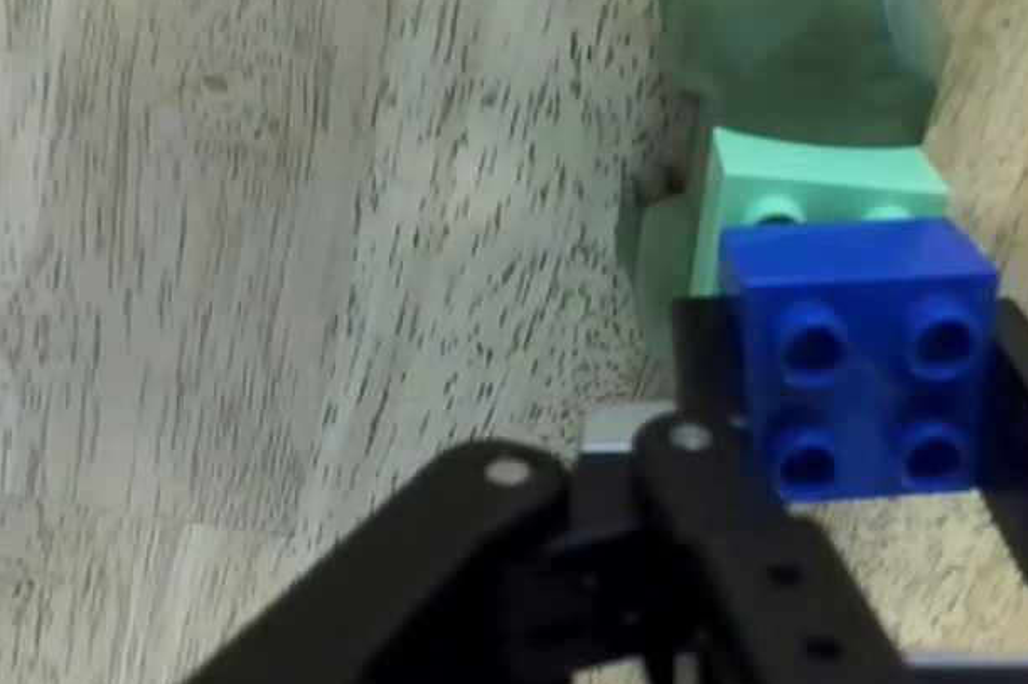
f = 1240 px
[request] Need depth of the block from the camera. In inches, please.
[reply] 5.9 inches
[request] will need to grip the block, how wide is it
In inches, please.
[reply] 1.2 inches
